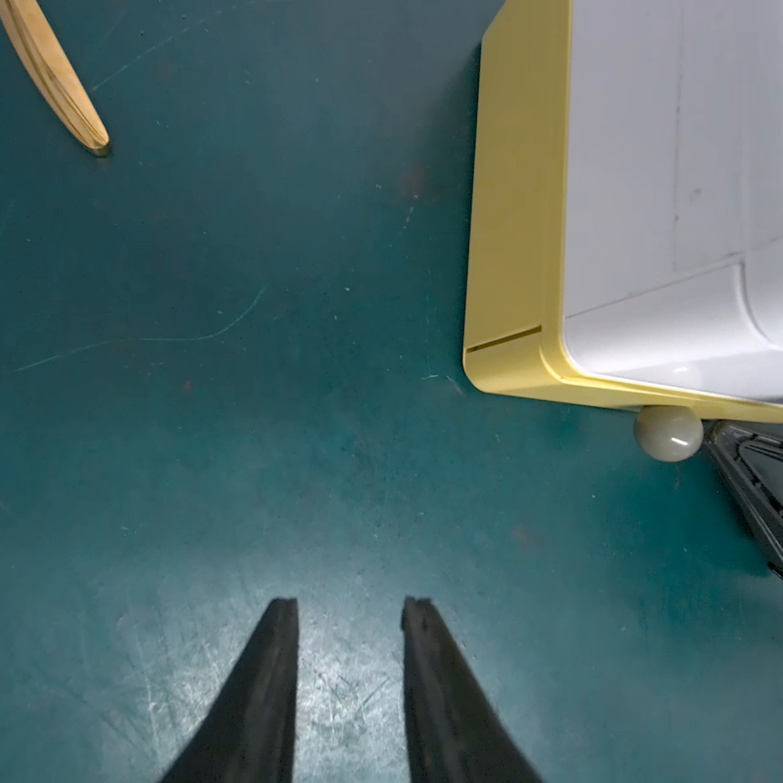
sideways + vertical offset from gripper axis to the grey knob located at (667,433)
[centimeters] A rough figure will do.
The gripper should go 16 centimeters to the right and 3 centimeters down.
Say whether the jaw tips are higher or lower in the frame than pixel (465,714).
In the frame, the jaw tips appear higher than pixel (465,714).
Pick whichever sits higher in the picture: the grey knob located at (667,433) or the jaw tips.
The grey knob located at (667,433) is higher in the picture.
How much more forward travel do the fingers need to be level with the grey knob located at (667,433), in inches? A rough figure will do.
Estimated 5 inches.
